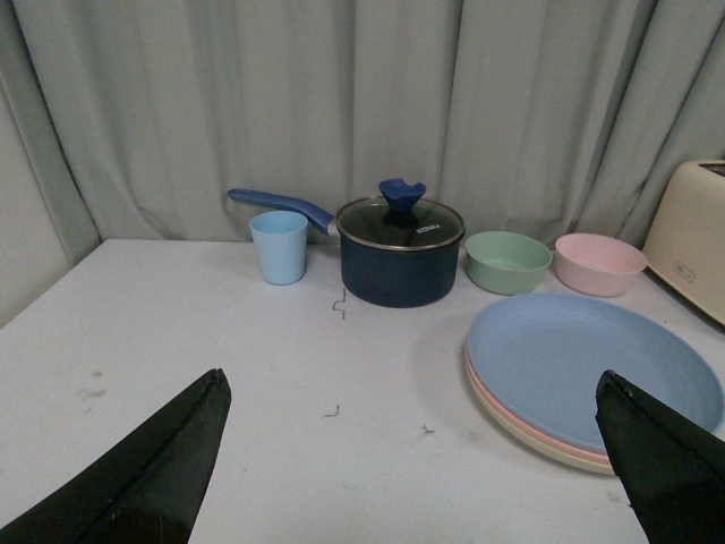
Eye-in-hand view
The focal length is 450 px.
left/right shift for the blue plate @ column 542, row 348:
Right 19 cm
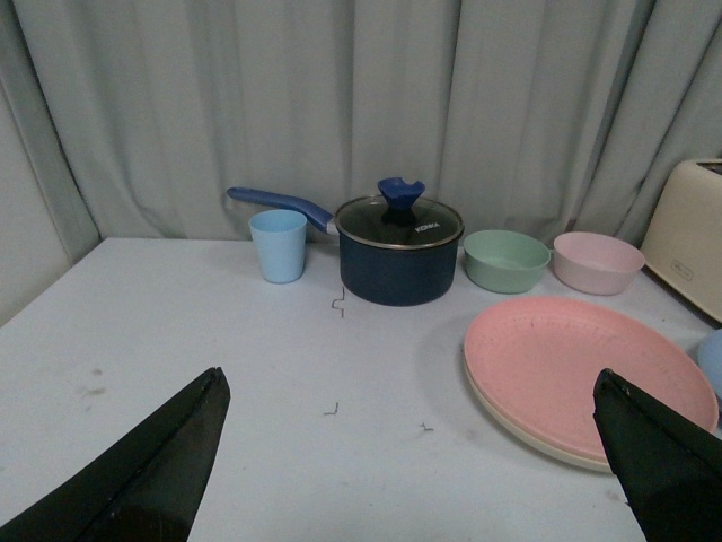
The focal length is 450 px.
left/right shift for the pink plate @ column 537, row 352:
Right 19 cm
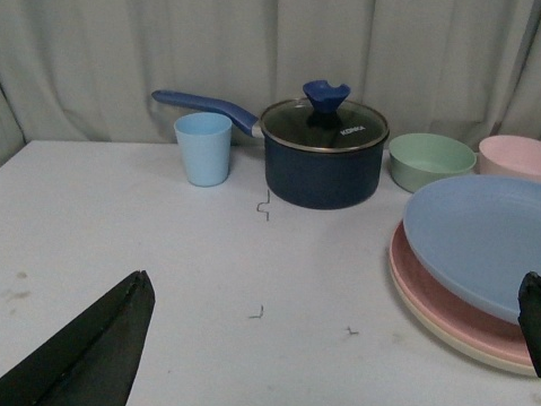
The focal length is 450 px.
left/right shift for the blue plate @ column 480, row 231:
Right 20 cm
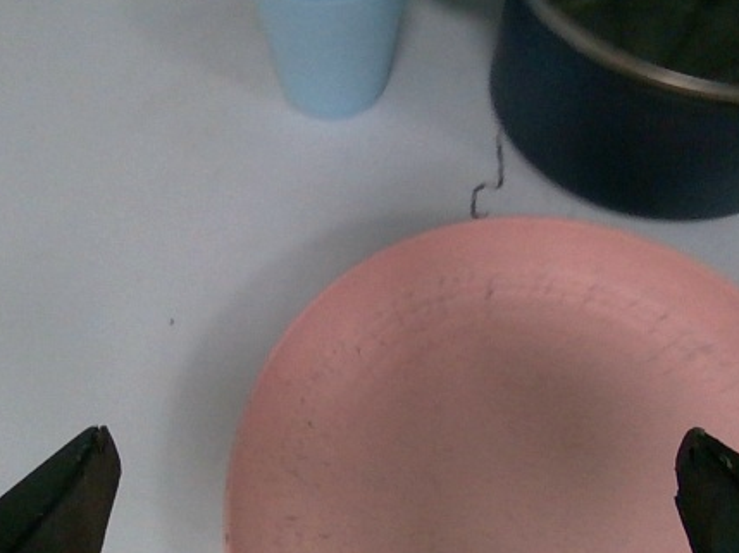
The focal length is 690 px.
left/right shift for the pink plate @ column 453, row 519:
Right 4 cm
